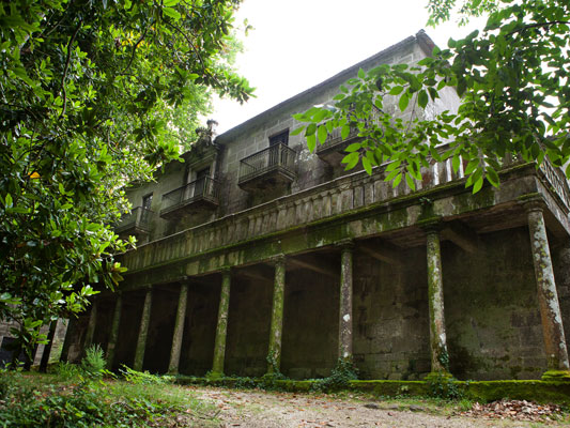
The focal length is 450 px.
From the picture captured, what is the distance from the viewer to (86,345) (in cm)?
1804

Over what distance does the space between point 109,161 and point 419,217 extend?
699cm

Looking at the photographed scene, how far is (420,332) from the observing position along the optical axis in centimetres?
1153

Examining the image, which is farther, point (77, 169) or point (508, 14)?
point (77, 169)

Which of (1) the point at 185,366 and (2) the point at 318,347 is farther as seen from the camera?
(1) the point at 185,366

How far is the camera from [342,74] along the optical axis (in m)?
17.1

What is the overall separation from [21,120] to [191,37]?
3389 millimetres

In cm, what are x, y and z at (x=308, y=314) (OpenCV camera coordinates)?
(75, 316, 1427)

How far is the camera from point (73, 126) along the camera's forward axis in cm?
593

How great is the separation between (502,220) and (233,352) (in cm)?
997

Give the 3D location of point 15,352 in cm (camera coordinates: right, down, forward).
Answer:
(-289, 149, 490)

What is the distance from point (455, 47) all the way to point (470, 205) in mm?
6354

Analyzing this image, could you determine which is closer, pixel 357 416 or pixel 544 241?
pixel 357 416

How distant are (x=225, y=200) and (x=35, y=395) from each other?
14513mm

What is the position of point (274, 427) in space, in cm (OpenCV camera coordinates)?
(-14, 279, 590)

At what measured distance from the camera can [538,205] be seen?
8721 millimetres

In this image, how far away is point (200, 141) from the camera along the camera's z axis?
21649 millimetres

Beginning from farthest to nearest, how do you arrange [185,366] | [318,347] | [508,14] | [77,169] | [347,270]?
1. [185,366]
2. [318,347]
3. [347,270]
4. [77,169]
5. [508,14]

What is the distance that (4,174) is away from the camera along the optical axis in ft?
13.2

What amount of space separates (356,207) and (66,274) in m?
7.81

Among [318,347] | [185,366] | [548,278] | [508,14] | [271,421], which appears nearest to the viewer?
[508,14]

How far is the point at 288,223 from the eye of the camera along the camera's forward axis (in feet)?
41.2

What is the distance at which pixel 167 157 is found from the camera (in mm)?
5982
